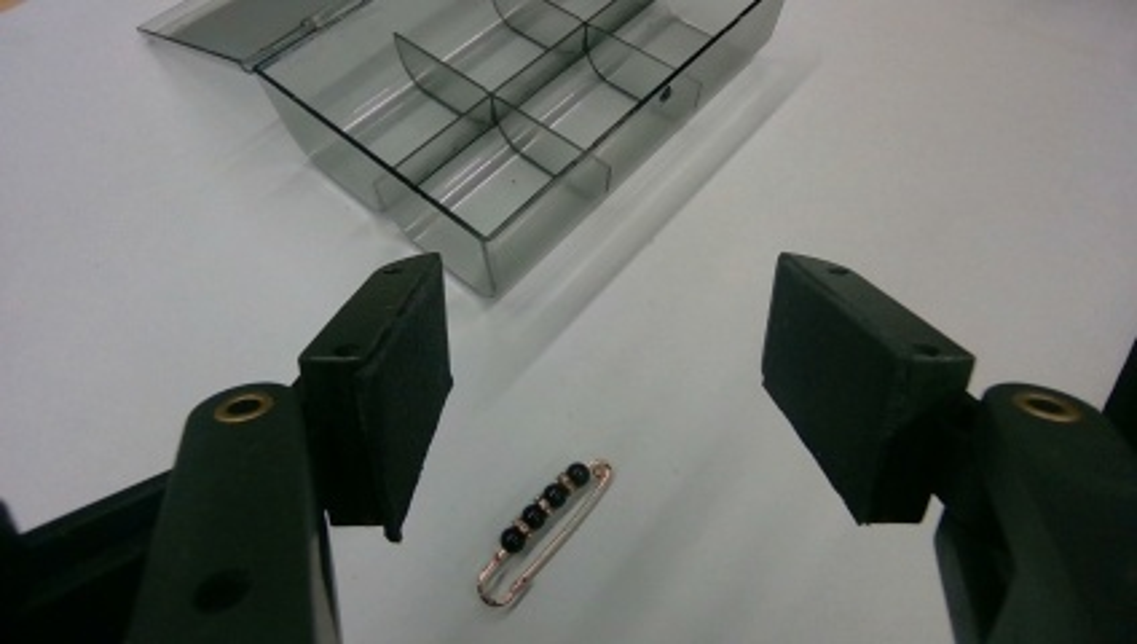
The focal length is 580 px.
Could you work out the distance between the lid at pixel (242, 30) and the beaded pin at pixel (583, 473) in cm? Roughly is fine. 28 cm.
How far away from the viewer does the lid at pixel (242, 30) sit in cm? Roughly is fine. 29 cm.
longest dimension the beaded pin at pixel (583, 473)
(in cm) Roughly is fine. 5 cm.
